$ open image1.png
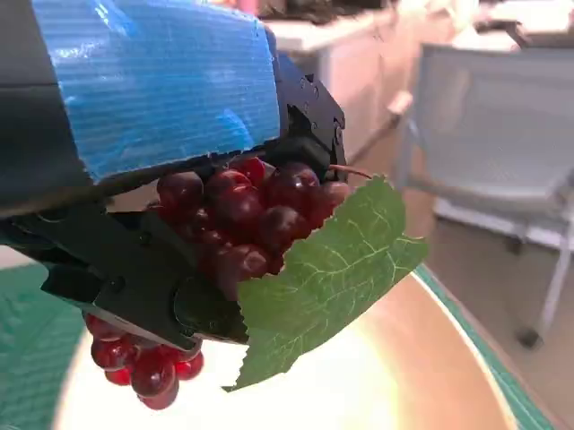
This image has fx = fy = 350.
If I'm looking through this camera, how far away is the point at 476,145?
37.7 inches
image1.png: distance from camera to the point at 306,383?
9.9 inches
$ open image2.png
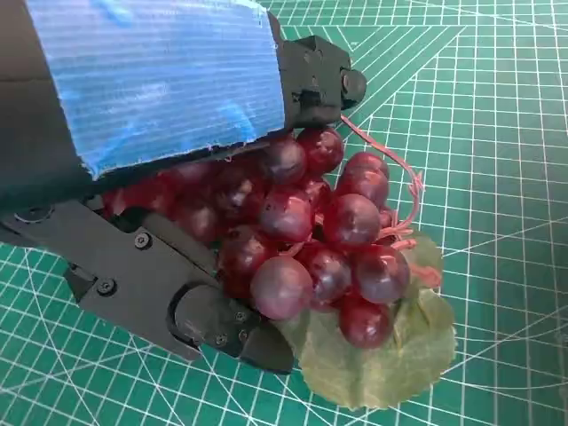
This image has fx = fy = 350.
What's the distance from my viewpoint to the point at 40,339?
5.7 inches
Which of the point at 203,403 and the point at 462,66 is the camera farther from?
the point at 462,66
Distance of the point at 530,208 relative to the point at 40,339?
8.2 inches
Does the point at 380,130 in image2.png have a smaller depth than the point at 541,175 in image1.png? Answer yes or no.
yes
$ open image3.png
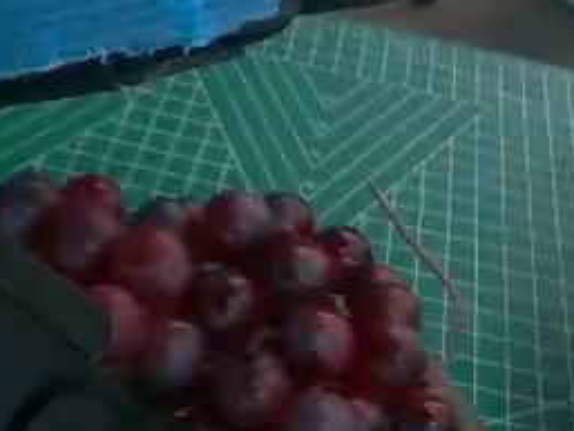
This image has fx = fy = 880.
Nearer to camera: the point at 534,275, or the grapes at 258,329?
the grapes at 258,329
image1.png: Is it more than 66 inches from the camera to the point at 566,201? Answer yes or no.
no
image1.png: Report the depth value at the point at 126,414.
8.4 inches
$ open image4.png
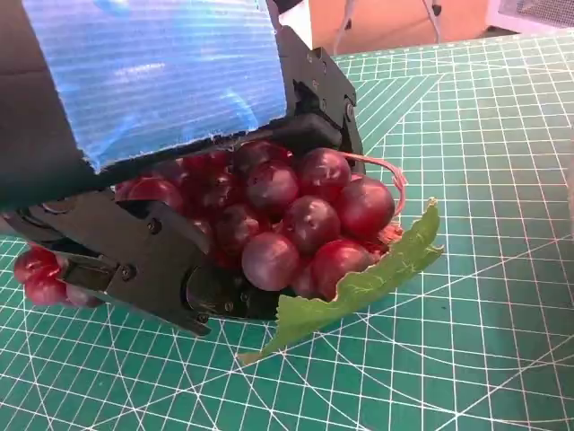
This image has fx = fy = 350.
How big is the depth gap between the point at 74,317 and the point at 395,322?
1.4 inches
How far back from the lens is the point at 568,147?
6.4 inches
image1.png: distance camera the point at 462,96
36.2 inches
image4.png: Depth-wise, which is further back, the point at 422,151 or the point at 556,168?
the point at 422,151
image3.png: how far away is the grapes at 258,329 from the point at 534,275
5.5 inches
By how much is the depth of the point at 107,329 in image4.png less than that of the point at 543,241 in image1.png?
51.7 inches
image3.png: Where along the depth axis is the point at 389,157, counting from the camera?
12.9 inches
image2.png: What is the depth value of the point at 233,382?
4.8 inches
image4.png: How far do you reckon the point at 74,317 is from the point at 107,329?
0.9 inches
